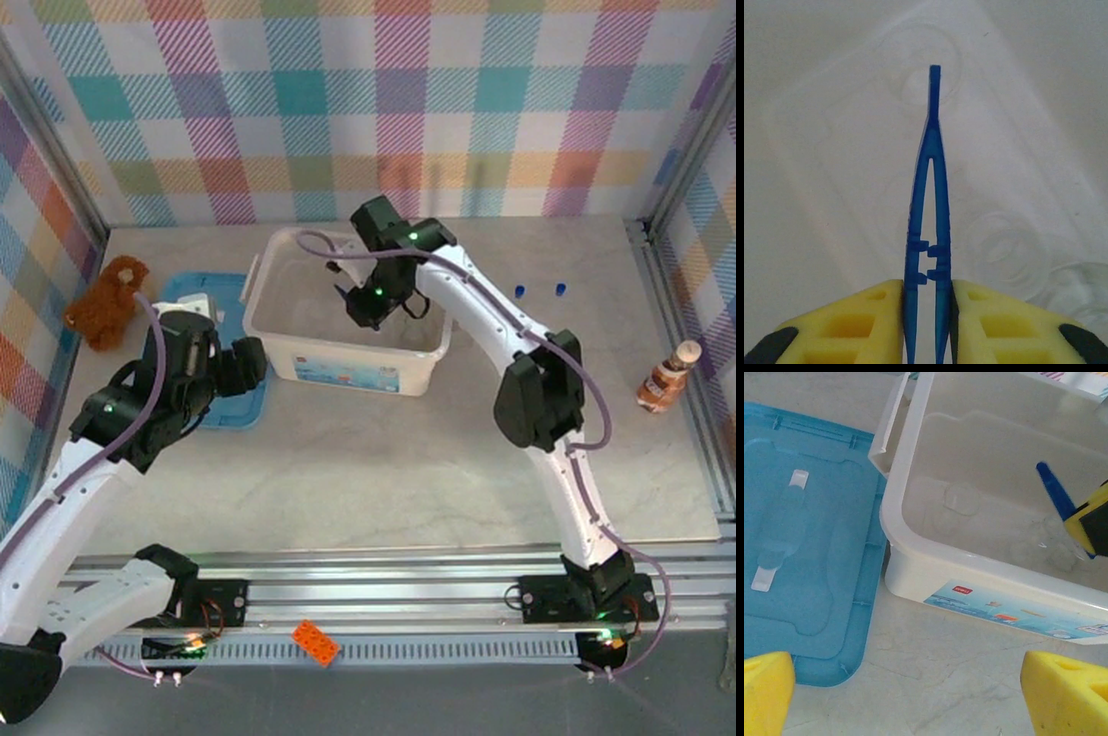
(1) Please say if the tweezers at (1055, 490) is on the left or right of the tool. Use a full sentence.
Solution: The tweezers at (1055, 490) are positioned to the gripper's right.
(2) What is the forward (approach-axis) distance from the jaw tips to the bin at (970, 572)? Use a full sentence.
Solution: The along-axis distance from the fingertips to the bin at (970, 572) works out to 10.1 cm.
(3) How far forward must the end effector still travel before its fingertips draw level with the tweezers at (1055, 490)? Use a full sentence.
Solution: The forward distance from the fingertips along the tool axis to the tweezers at (1055, 490) is 20.4 cm.
